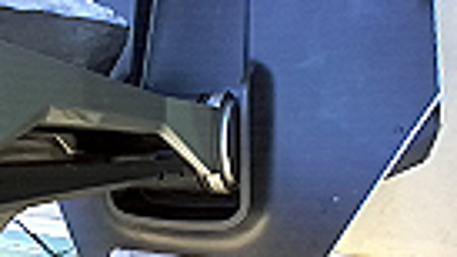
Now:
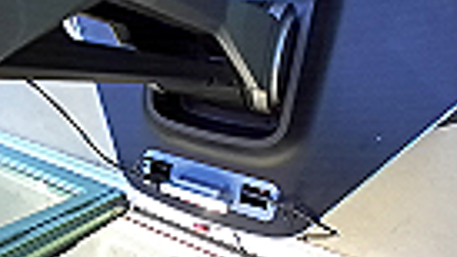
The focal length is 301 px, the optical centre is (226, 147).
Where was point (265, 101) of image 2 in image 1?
[221, 184]
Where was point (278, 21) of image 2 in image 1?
[219, 109]
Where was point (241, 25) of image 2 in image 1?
[184, 121]
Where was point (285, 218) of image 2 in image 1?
out of view
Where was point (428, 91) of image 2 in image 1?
[367, 150]
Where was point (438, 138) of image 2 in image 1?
[393, 185]
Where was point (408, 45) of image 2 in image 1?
[339, 112]
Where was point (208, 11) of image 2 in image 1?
[148, 117]
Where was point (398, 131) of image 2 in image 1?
[352, 190]
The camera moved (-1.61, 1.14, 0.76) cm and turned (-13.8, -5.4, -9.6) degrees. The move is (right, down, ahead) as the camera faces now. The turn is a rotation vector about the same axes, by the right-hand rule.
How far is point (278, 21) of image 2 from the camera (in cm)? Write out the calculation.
Same point in image 1: (219, 109)
Lens distortion: small
With the camera's turn undone = (219, 109) rotated by (13.8, 5.4, 9.6) degrees = (261, 33)
Parallax in x = 261 - 278 = -17 px
Pixels from centre = 261 - 226 = 35 px
Depth = (focal length · move right - pixels from centre · move ahead) / parallax = (301 · (-1.61) - 35 · 0.76) / (-17) = (-484.61 - 26.6) / (-17) = -511.21 / (-17) = 30.1 cm
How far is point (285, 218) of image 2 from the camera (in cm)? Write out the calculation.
Same point in image 1: out of view, so can't triangulate
Estimated depth ≈ 40.6 cm
